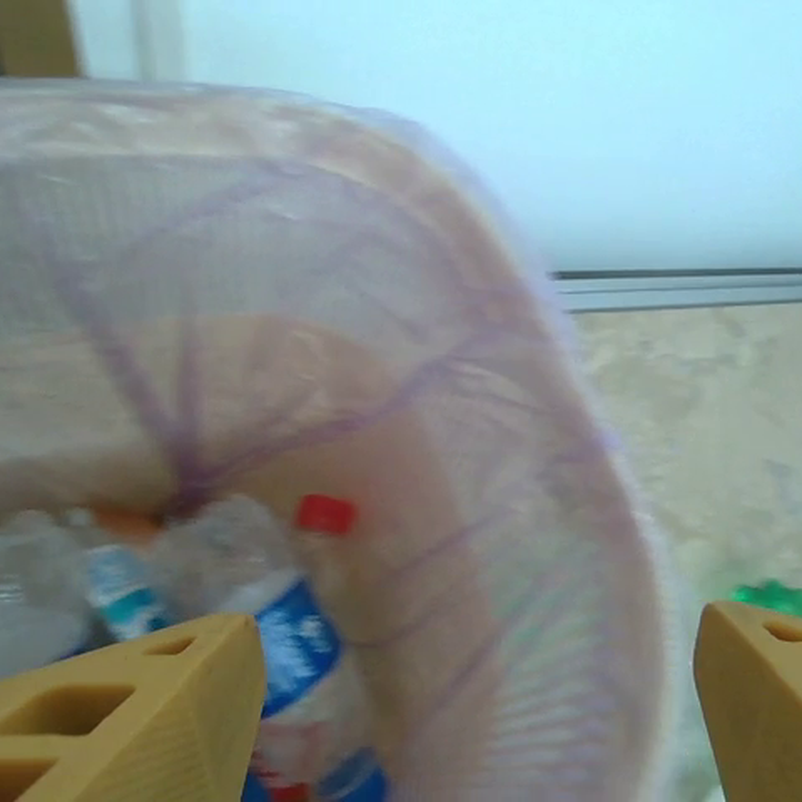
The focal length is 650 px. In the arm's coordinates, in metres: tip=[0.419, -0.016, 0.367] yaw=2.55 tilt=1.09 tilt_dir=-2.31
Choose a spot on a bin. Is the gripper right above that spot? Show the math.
Bin: at (213, 291)
Where the gripper would land: (320, 781)
Error right in the picture ≈ -0.078 m
Error up in the picture ≈ 0.169 m
Picture right, in the arm's axes = (cos(yaw), sin(yaw)) = (cos(2.55), sin(2.55)) = (-0.830, 0.558)
Picture up, in the arm's axes = (-sin(yaw), cos(yaw)) = (-0.558, -0.830)
Move = error right × picture right + error up × picture up = -0.078 × (-0.830, 0.558) + 0.169 × (-0.558, -0.830) = (-0.030, -0.184) m
New position = tip + move = (0.419, -0.016) + (-0.030, -0.184) = (0.389, -0.200) m
Length of the move = √((-0.030)² + (-0.184)²) = 0.186 m
Lined up (within 0.02 m)? 0.186 ≥ 0.02, so no
